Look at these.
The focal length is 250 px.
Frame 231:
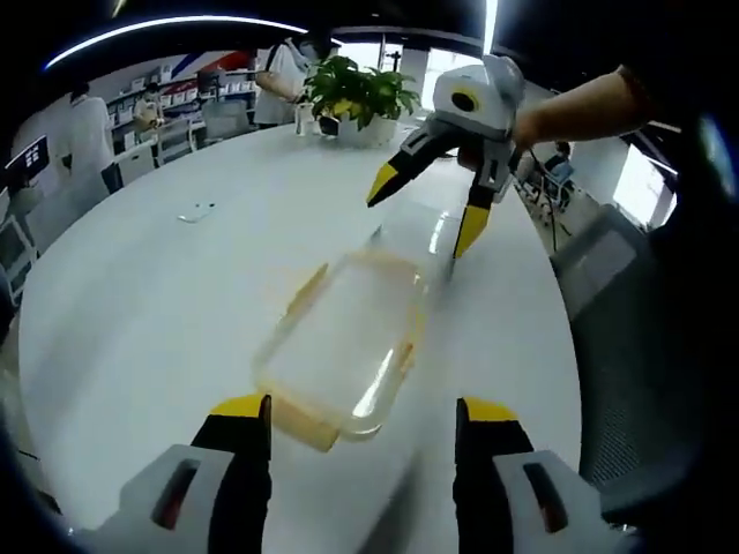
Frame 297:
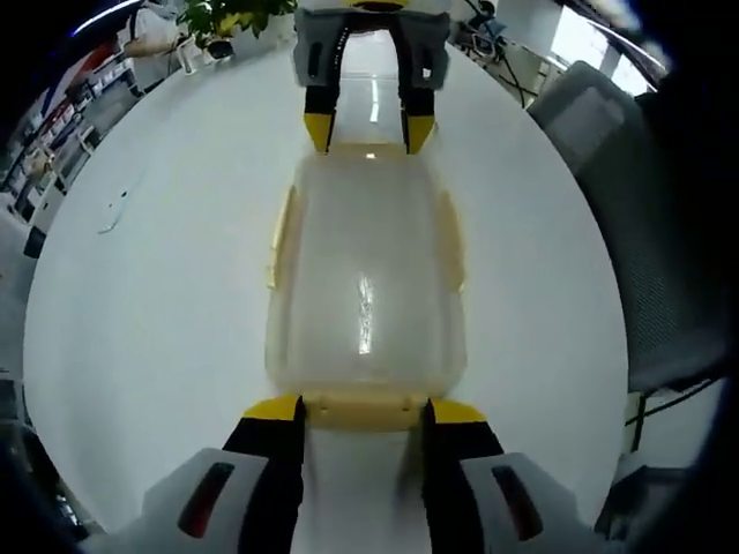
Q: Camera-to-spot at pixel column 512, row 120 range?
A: 23.4 centimeters
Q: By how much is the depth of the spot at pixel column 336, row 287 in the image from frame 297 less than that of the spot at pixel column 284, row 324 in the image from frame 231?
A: 6.2 centimeters
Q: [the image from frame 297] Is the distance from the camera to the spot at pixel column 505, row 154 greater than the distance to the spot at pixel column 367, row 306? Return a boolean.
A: true
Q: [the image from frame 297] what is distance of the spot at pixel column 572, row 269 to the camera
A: 15.2 centimeters
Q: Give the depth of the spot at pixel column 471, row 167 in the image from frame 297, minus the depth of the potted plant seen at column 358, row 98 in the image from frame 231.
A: -39.7 centimeters
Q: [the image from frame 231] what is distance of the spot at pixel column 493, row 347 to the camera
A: 20.9 centimeters
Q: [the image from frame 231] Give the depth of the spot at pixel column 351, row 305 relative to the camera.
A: 22.9 centimeters
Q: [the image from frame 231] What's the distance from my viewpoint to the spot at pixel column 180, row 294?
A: 20.8 centimeters
